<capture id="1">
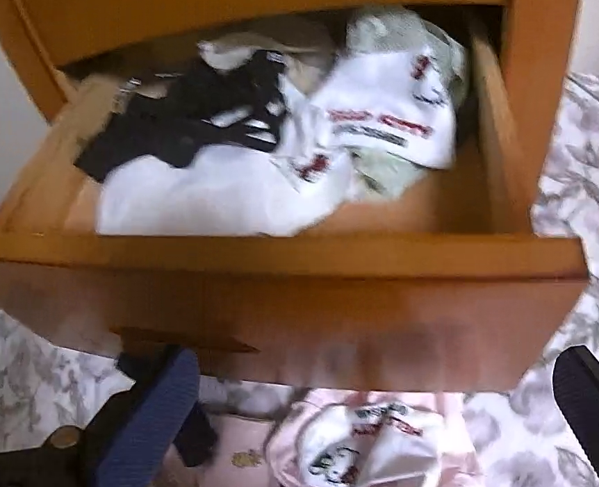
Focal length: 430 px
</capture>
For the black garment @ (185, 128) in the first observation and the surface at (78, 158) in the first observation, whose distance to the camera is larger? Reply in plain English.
The surface at (78, 158) in the first observation lies farther out.
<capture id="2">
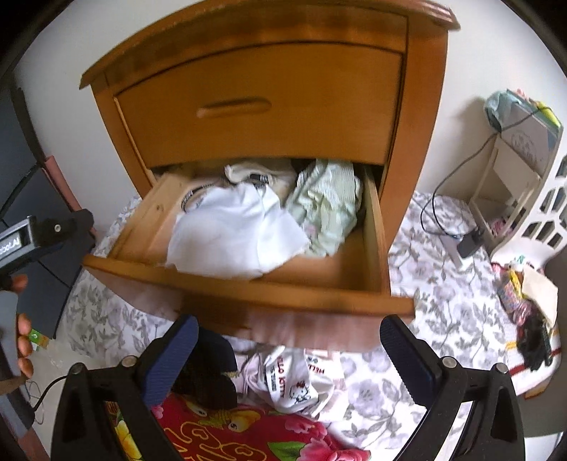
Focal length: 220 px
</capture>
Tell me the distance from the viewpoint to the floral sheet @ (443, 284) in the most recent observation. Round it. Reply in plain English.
16 in.
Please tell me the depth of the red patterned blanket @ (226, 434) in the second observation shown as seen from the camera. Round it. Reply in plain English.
The depth is 7 in.
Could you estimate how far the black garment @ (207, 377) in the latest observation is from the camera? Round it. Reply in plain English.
I'd say 10 in.
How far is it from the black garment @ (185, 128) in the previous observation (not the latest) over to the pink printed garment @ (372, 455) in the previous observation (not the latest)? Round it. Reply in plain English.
11 in or so.
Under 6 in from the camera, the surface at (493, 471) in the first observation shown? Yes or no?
no
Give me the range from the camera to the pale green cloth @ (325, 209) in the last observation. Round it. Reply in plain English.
Estimated at 12 in.
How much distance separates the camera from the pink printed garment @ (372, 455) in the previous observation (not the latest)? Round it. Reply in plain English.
Close to 11 in.
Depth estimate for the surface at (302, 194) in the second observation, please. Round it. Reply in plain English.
Approximately 12 in.
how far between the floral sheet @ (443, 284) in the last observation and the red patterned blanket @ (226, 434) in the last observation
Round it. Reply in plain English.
Looks like 21 in.
